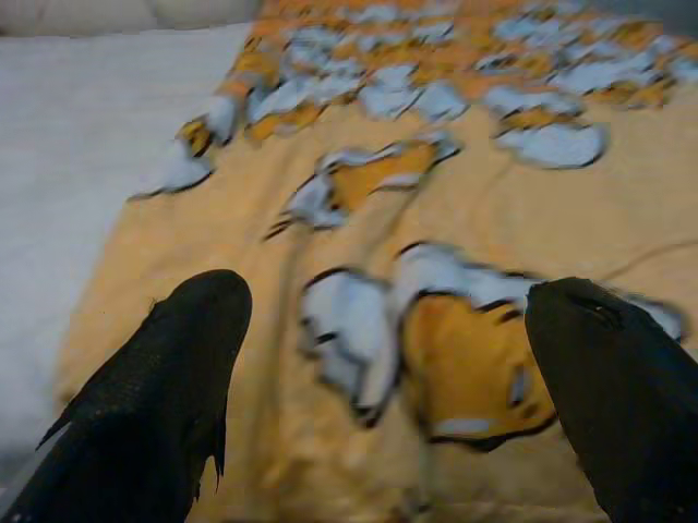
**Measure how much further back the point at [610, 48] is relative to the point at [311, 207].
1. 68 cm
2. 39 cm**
2.

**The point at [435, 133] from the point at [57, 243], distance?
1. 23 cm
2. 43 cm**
2.

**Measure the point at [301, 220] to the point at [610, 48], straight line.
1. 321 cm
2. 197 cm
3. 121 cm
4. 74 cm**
4.

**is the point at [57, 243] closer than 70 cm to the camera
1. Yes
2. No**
1.

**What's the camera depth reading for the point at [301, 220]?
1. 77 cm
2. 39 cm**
2.

